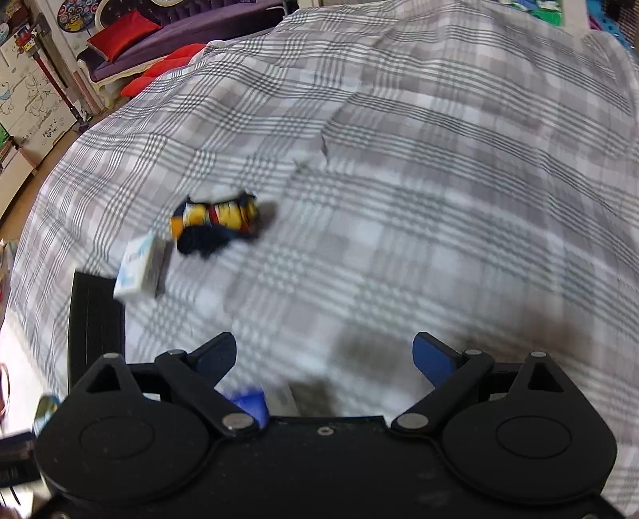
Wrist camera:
**I want the one farther from the camera, the surface at (392, 82) or the surface at (164, 309). Reply in plain English.**
The surface at (392, 82) is deeper.

**Of the surface at (529, 423) and the surface at (100, 145), which is a longer way from the camera? Reply in plain English.**
The surface at (100, 145) is further.

**how far away is the surface at (187, 312) from the camera in this shot
Reply in plain English.**
The depth is 26.1 cm.

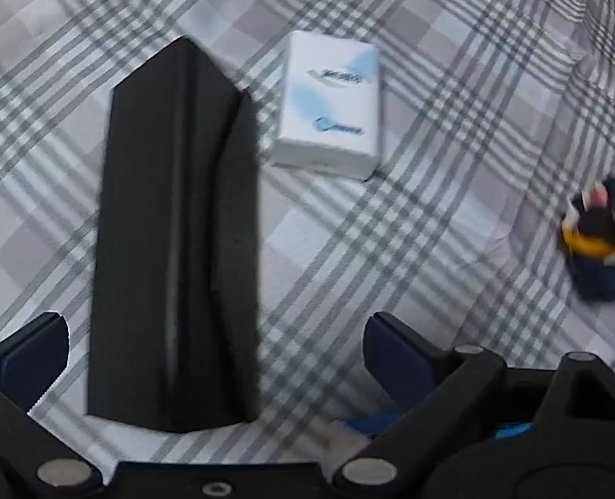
**I want the one farther from the camera, the surface at (301, 91) or the surface at (64, 406). Reply in plain English.**
The surface at (301, 91) is deeper.

**Of the surface at (606, 156) and the surface at (489, 303), which is a longer way from the camera? Reply in plain English.**
The surface at (606, 156) is further.

**how far away is the surface at (483, 206) from the camera in this shot
Reply in plain English.**
The depth is 27.9 cm.

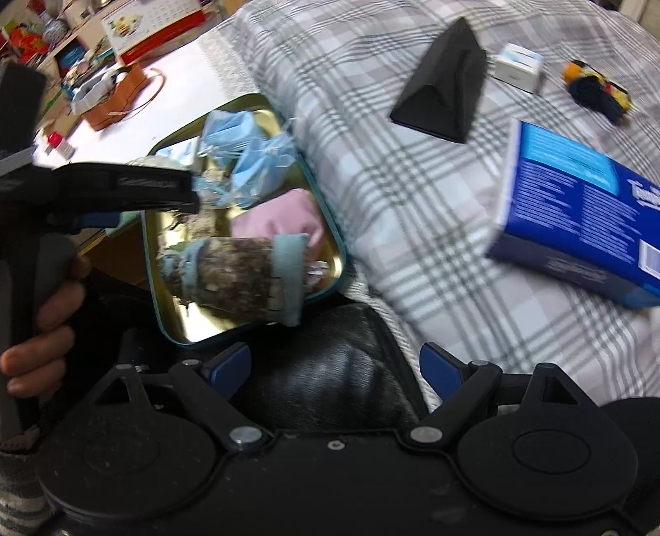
**I want the one farther from the camera, the surface at (223, 76) or the surface at (294, 417). Reply in plain English.**
The surface at (223, 76) is deeper.

**Of the surface at (413, 175) and the surface at (529, 287), which is a longer way from the camera? Reply in plain English.**
The surface at (413, 175) is further.

**how far away is the surface at (366, 226) from the camera in this shot
Reply in plain English.**
The depth is 25.8 cm.

